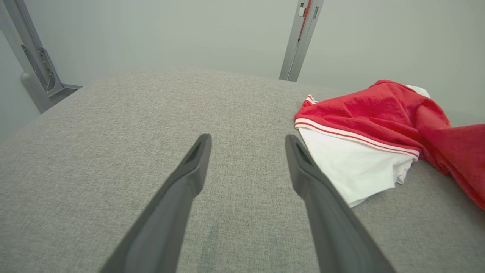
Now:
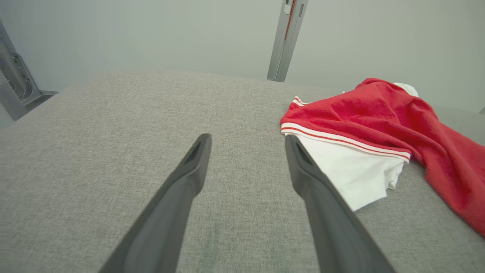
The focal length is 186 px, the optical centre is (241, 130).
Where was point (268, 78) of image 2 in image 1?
[280, 77]
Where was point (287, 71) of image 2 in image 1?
[299, 71]
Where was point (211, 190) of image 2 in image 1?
[231, 174]
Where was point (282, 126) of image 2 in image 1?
[296, 122]
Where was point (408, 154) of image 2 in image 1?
[417, 152]
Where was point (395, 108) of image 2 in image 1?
[406, 107]
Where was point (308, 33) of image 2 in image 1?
[322, 35]
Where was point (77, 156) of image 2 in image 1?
[111, 139]
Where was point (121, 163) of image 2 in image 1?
[150, 147]
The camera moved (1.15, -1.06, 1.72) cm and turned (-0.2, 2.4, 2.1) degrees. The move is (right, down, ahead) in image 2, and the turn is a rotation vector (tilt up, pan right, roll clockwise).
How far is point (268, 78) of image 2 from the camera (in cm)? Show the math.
Same point in image 1: (280, 77)
Lens distortion: small
Without the rotation = (280, 77) rotated by (0.2, -2.4, -2.1) degrees = (270, 75)
Parallax in y = 75 - 78 = -3 px, too small to triangulate
Depth ≈ 71.2 cm
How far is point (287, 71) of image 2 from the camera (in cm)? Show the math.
Same point in image 1: (299, 71)
Lens distortion: small
Without the rotation = (299, 71) rotated by (0.2, -2.4, -2.1) degrees = (288, 69)
Parallax in y = 69 - 71 = -2 px, too small to triangulate
Depth ≈ 69.3 cm
